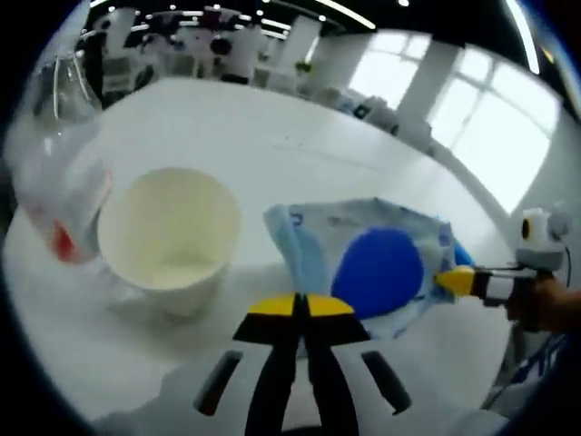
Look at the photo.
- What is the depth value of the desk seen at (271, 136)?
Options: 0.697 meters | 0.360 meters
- 0.360 meters
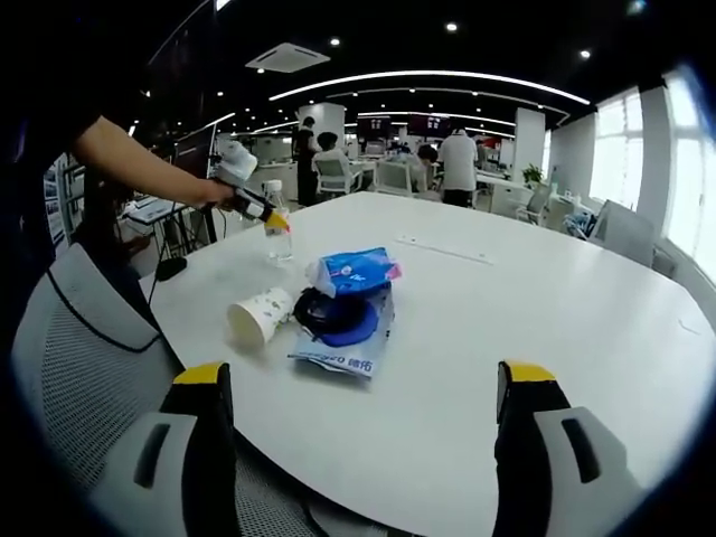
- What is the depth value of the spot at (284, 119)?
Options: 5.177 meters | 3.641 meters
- 5.177 meters
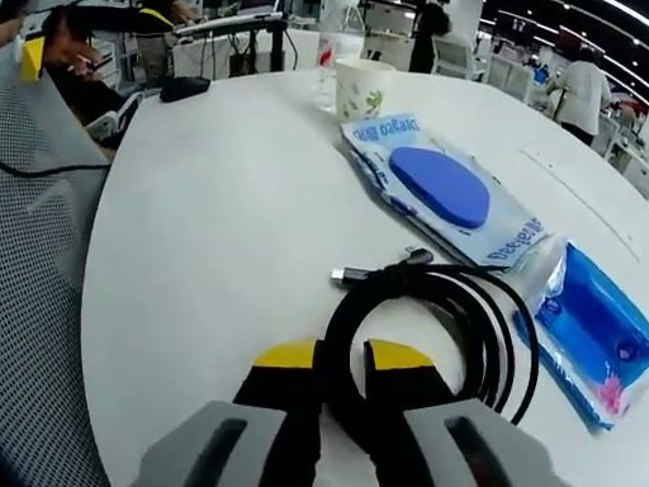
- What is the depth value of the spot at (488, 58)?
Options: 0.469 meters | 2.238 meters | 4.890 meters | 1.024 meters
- 2.238 meters
